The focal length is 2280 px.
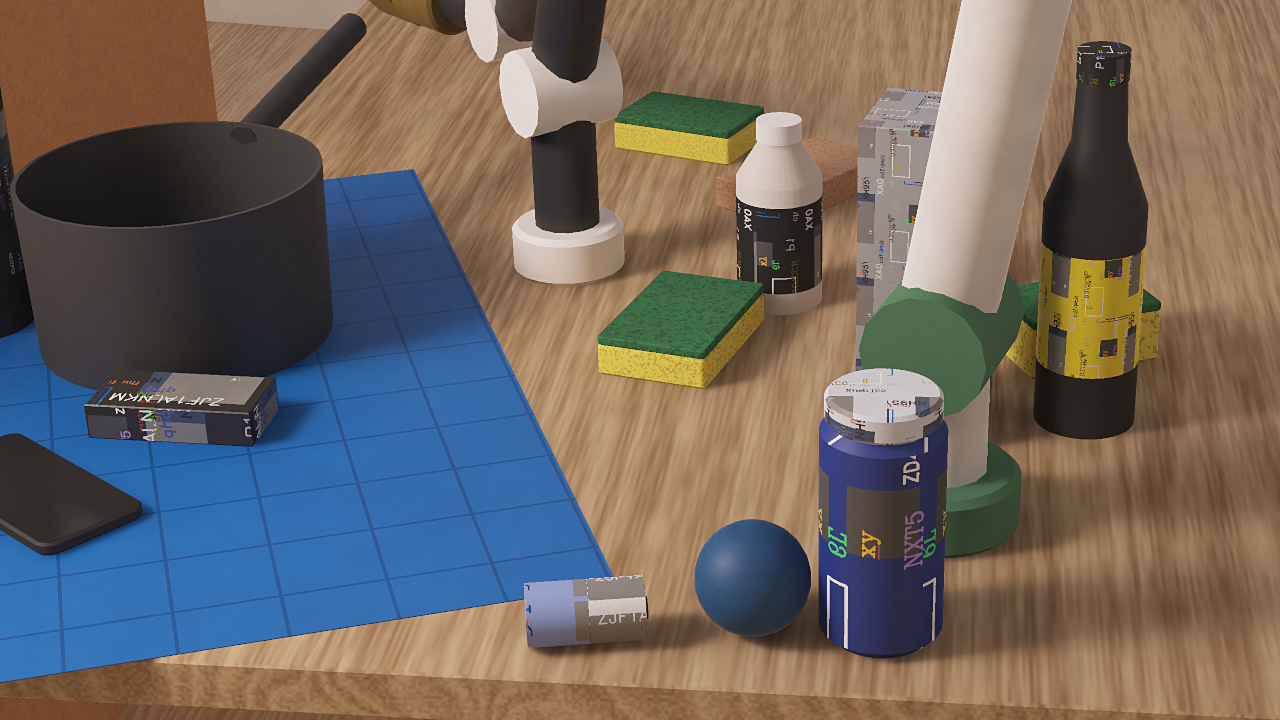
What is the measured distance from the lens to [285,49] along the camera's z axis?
490.3cm

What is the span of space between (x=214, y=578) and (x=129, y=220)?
429mm

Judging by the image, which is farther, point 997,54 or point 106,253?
point 106,253

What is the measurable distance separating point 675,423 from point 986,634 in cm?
29.3

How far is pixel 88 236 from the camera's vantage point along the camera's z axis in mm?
1399

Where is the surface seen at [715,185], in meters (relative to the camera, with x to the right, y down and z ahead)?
(0.058, -0.134, 1.751)

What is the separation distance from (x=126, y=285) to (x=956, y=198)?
54.3 cm

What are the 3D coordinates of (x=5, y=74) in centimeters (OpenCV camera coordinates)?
(-62.3, -28.1, 223.7)

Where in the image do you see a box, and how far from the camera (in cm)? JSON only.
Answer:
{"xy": [182, 408], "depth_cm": 137.3}

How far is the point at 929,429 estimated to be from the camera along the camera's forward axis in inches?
43.01

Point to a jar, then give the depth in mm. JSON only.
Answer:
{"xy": [882, 512], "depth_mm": 1100}

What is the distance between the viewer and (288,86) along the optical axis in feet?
5.270

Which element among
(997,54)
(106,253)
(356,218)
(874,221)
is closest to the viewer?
(997,54)

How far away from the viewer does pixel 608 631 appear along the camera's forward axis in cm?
114.7

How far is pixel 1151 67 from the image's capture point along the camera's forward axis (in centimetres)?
197.8

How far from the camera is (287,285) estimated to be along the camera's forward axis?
4.772 ft

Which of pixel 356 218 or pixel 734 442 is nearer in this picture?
pixel 734 442

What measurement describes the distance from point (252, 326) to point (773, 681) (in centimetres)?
48.0

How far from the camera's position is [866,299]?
1.323 metres
